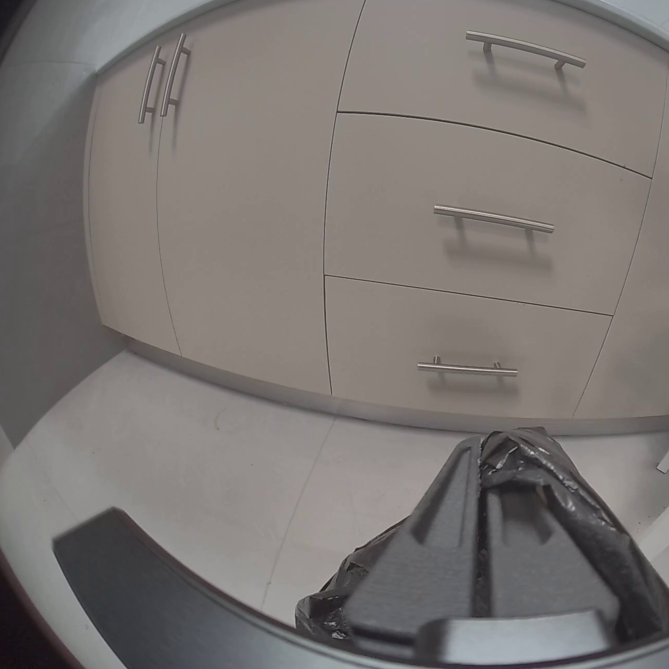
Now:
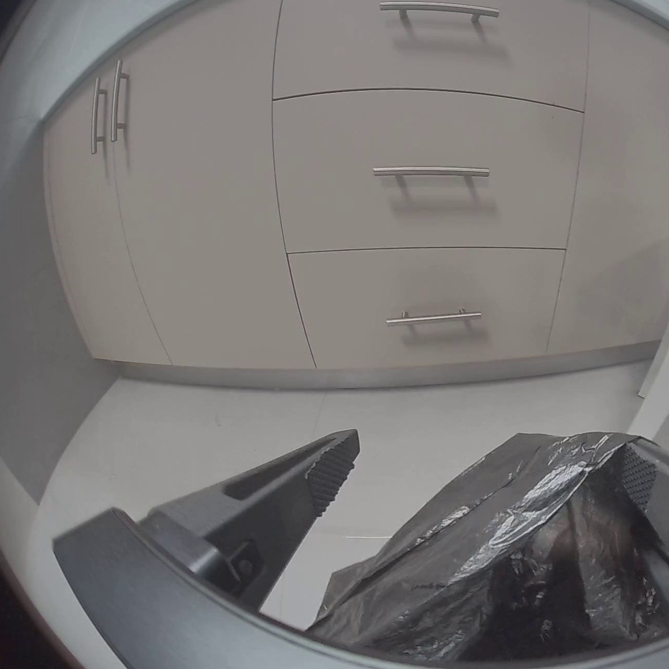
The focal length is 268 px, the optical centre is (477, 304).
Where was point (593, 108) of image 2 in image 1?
[661, 175]
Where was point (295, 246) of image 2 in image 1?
[335, 269]
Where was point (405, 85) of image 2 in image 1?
[480, 123]
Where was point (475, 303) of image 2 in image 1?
[512, 359]
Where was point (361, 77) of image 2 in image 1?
[435, 106]
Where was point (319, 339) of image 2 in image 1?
[342, 367]
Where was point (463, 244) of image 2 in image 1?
[511, 297]
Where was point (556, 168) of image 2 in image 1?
[617, 233]
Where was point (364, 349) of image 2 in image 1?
[387, 386]
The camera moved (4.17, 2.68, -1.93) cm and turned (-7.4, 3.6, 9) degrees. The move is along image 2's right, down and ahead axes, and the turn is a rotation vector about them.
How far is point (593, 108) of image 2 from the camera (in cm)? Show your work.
In image 1: (661, 175)
Lens distortion: too large to triangulate
Depth ≈ 33.8 cm
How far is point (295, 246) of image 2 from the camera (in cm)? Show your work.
In image 1: (335, 269)
Lens distortion: too large to triangulate
Depth ≈ 35.1 cm
